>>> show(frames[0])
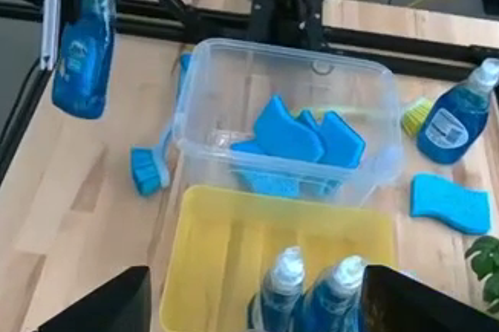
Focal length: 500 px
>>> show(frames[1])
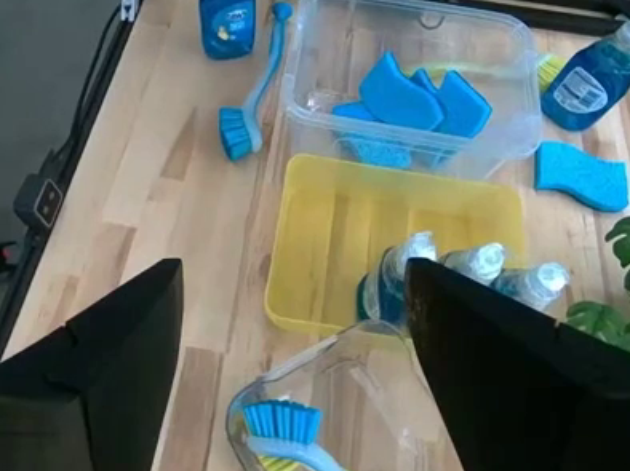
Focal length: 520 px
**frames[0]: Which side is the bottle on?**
right

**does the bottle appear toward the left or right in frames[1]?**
right

